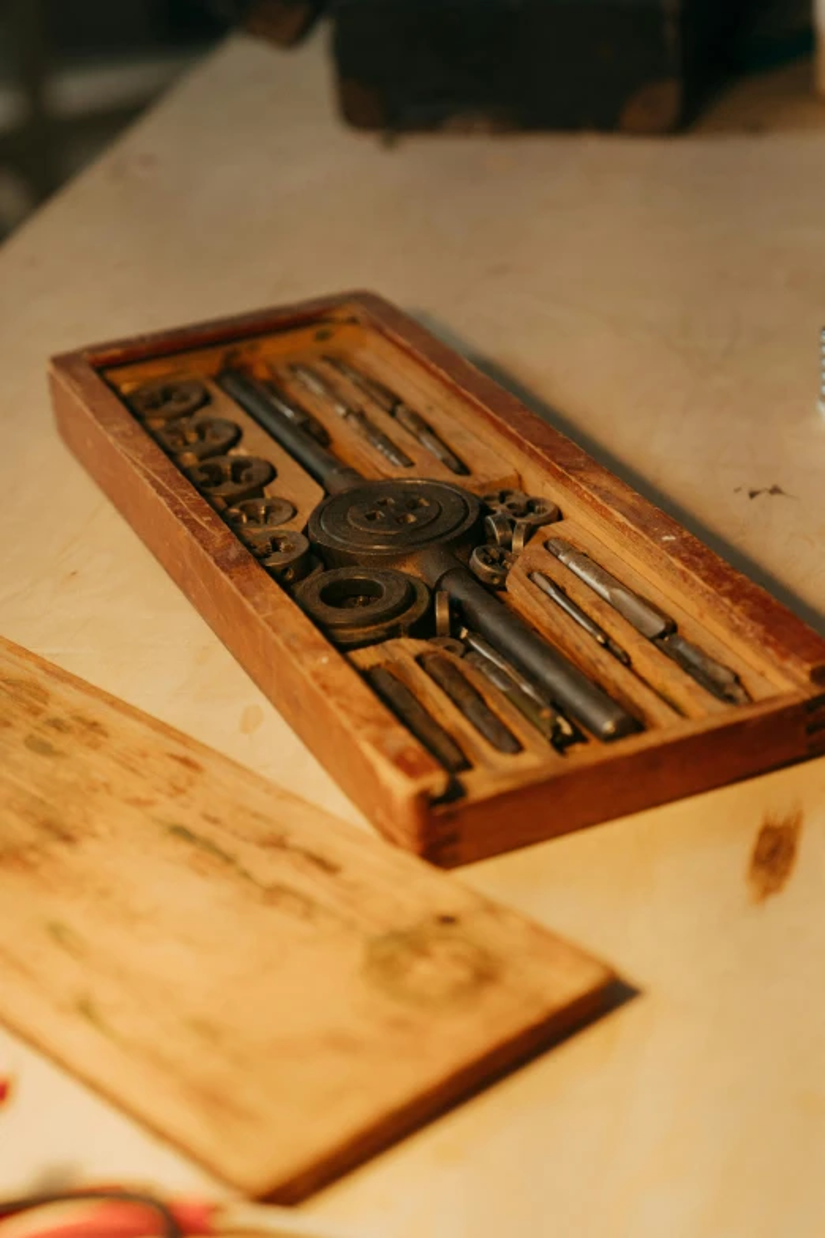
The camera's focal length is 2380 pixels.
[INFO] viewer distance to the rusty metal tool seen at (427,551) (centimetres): 77.8
